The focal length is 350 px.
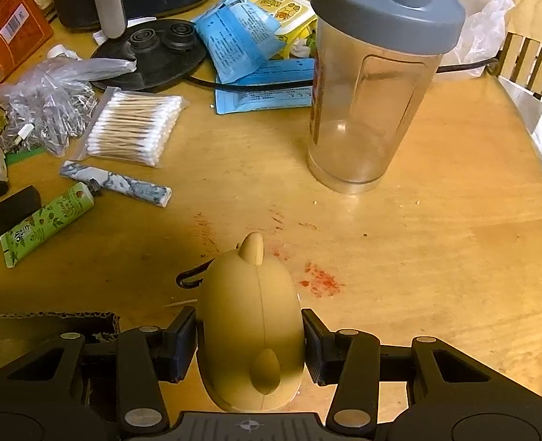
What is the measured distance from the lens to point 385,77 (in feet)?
0.60

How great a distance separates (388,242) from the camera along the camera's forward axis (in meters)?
0.27

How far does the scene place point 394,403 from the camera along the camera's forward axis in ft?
0.65

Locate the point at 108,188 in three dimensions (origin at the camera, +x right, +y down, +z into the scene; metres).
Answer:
(-0.138, -0.028, 0.280)

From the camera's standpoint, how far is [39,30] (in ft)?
1.28

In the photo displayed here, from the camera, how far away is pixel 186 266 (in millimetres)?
257

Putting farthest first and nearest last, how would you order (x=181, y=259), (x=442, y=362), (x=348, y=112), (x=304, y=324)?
(x=181, y=259) > (x=348, y=112) > (x=304, y=324) > (x=442, y=362)

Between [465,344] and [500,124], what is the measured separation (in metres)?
0.27

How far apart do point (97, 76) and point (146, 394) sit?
348mm

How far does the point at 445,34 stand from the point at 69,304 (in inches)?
12.04

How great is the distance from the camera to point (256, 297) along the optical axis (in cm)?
10.8

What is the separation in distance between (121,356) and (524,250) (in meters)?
0.34

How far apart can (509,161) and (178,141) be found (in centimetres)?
34.7

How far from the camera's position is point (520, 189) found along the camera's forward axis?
1.002 feet

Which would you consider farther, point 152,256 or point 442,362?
point 152,256

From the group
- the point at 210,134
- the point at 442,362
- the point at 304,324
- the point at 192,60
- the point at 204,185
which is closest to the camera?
the point at 442,362

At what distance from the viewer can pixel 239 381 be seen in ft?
0.34

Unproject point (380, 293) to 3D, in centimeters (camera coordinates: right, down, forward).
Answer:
(8.2, 5.3, 25.2)

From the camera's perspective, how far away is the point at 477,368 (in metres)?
0.07

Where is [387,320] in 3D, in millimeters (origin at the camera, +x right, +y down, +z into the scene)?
(85, 72, 241)

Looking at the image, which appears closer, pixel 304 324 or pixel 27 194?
pixel 304 324

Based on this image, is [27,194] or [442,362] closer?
[442,362]
